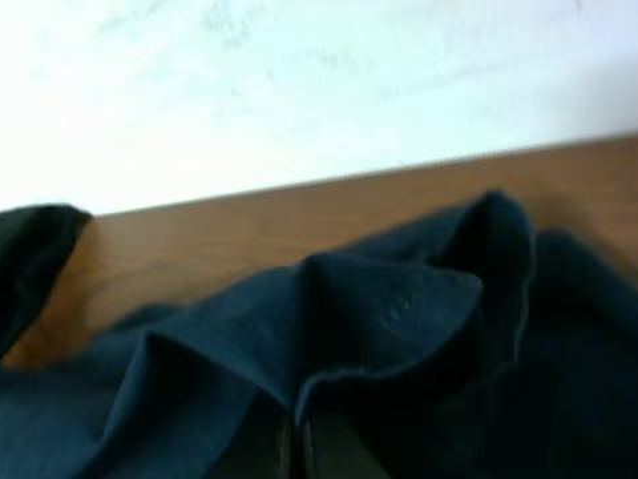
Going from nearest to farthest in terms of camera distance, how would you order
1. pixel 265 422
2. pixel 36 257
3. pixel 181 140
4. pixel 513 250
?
pixel 265 422 < pixel 513 250 < pixel 181 140 < pixel 36 257

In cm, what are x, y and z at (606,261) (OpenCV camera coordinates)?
(11.1, 0.8, 17.3)

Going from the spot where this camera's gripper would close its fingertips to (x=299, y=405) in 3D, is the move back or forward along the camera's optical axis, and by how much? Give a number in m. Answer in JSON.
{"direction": "back", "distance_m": 0.020}

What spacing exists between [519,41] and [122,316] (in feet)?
0.98

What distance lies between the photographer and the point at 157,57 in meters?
0.24

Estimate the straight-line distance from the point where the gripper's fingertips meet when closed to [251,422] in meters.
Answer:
0.03

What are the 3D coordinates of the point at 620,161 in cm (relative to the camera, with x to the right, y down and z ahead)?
(13.0, -3.4, 19.4)

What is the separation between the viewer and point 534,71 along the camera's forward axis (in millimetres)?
185

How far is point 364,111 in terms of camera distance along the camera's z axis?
0.23m

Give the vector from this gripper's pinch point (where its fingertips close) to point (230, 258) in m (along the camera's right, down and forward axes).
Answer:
(-0.054, -0.021, 0.197)

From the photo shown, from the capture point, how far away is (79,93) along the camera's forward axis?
28.4 centimetres

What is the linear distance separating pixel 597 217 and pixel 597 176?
2.2 cm

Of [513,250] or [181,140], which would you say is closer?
[513,250]

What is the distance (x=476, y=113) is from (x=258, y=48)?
112 millimetres

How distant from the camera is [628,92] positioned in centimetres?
18.2

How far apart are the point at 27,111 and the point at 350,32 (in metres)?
0.27

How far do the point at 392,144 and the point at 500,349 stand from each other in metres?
0.12

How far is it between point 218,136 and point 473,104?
0.16 meters

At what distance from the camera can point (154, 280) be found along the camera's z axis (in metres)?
0.32

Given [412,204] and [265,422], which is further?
[412,204]

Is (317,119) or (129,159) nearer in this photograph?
(317,119)

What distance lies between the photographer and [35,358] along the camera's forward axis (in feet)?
1.13

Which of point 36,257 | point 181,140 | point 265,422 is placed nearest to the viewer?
point 265,422

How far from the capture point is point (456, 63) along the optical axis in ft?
0.63

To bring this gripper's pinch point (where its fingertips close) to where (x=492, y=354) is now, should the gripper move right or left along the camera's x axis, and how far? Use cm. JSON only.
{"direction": "right", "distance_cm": 7.3}

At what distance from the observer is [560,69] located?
0.18 meters

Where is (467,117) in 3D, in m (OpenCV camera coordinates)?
(0.072, -0.060, 0.215)
